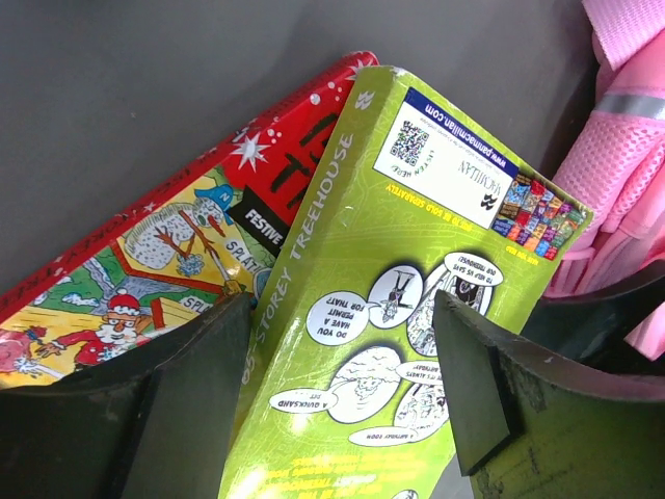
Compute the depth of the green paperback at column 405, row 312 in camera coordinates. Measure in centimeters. about 16.2 cm
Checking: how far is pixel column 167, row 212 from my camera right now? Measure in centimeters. about 12.5 cm
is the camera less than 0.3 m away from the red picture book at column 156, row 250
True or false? true
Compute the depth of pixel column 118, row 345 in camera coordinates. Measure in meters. about 0.131 m
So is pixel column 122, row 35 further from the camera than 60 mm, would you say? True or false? true
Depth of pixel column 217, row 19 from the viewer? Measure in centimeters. about 13.0 cm
